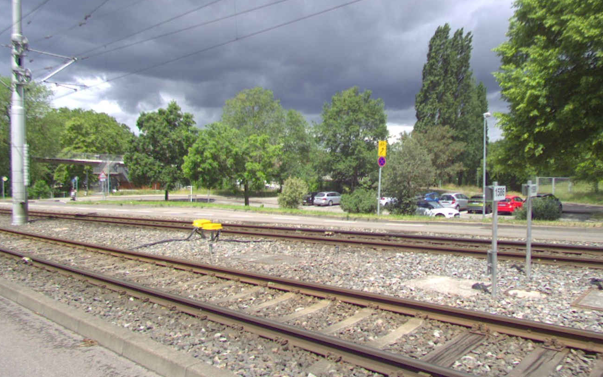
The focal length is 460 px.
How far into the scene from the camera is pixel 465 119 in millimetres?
63416

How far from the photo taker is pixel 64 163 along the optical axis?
251ft

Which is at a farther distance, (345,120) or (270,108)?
(270,108)

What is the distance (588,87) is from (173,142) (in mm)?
49402

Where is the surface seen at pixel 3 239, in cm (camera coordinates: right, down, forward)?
(-923, 152, 1471)

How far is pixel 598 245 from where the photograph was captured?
29.6 feet

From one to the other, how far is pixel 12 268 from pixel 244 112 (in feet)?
186

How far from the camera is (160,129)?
5468 centimetres

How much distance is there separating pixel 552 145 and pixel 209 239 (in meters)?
12.3

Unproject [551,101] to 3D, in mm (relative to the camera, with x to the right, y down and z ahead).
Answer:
(8107, -2755, 14623)

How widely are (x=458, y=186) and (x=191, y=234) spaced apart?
66156 mm

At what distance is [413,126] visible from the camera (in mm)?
60217

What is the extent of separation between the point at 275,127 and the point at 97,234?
162 ft

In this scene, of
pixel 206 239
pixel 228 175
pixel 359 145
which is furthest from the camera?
pixel 359 145

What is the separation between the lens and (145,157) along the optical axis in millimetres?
54507

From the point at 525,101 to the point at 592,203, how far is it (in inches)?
1224

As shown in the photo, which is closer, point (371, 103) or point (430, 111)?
point (371, 103)

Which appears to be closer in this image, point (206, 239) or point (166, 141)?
point (206, 239)

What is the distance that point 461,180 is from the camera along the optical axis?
72930mm

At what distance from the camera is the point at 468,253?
852 cm

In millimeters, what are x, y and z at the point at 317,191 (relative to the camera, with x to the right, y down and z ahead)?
(2097, 343, 60128)

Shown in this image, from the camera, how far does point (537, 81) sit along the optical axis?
46.4 ft

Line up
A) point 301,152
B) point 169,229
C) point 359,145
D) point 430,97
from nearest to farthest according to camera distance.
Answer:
1. point 169,229
2. point 359,145
3. point 430,97
4. point 301,152
